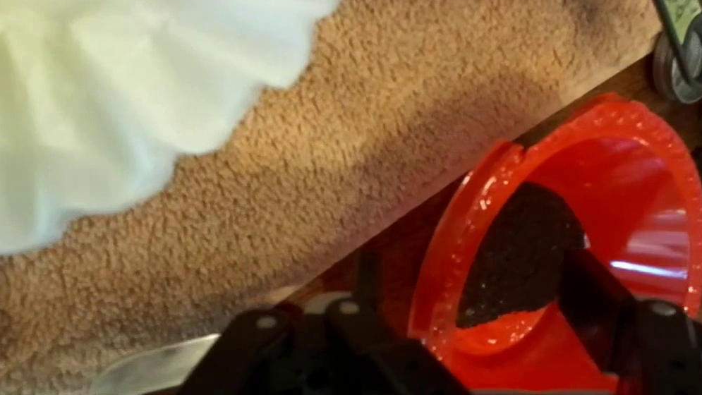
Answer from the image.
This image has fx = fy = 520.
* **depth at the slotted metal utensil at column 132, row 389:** 0.13 m
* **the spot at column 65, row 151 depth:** 0.11 m
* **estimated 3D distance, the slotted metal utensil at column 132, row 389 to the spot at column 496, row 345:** 0.16 m
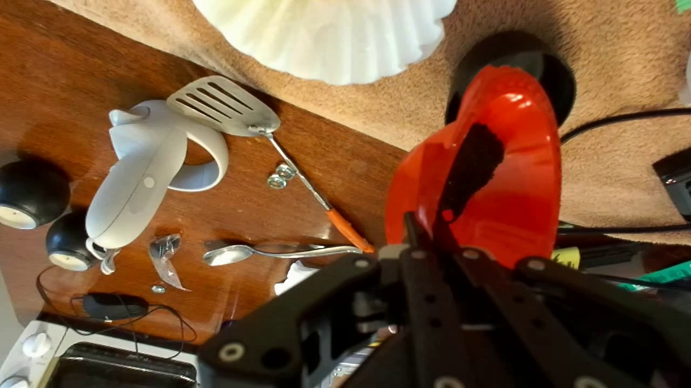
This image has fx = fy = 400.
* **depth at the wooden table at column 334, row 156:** 0.38 m
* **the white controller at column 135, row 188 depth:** 0.30 m
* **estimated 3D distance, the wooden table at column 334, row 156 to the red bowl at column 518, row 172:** 0.20 m
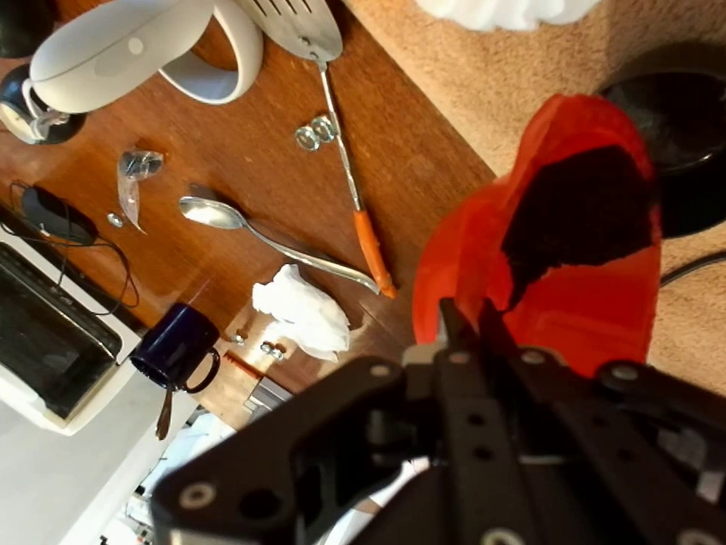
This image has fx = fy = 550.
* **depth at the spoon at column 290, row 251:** 0.53 m
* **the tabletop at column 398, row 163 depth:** 0.38 m
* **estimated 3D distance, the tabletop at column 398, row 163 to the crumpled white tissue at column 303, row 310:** 0.24 m
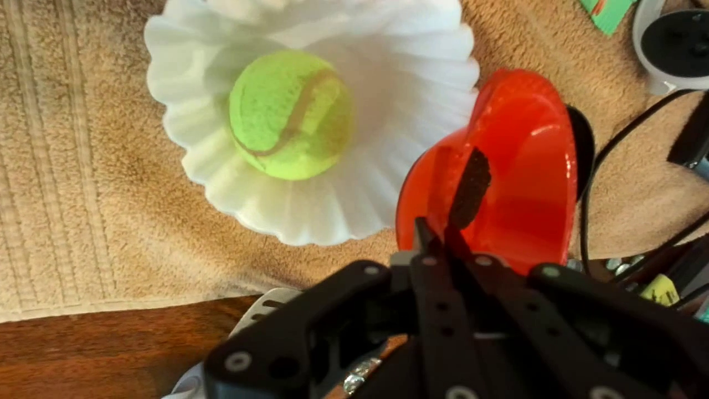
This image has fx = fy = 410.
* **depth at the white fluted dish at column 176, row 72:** 0.18 m
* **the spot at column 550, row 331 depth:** 0.09 m
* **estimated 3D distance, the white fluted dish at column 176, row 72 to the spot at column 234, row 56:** 0.03 m
